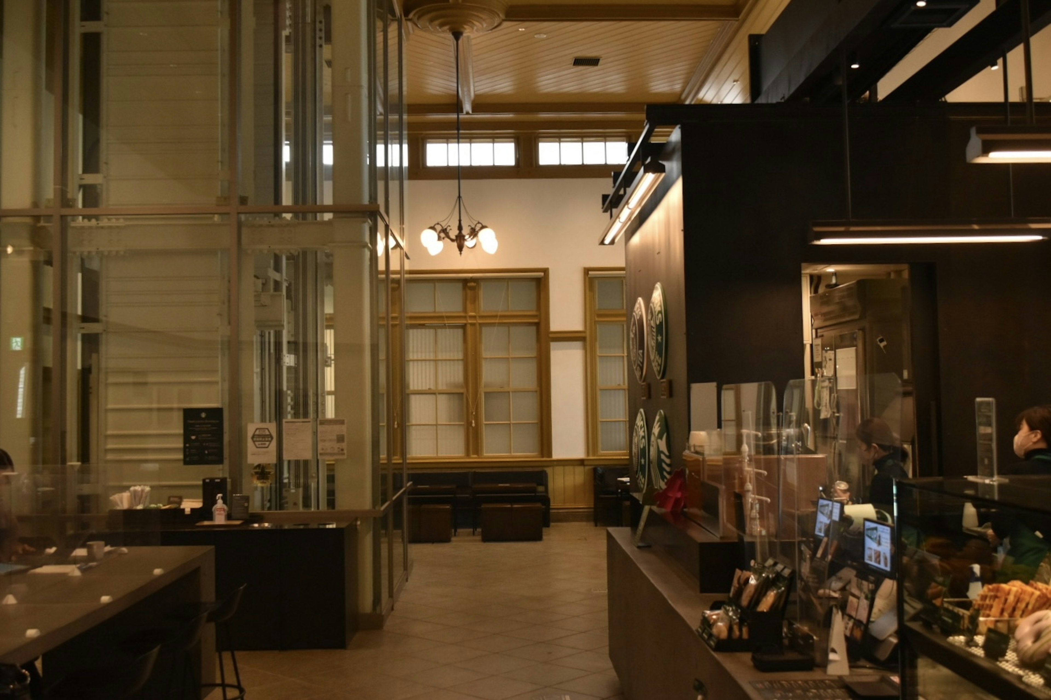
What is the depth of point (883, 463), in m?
2.918
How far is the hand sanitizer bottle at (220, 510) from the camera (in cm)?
687.9
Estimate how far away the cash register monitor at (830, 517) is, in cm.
290.4
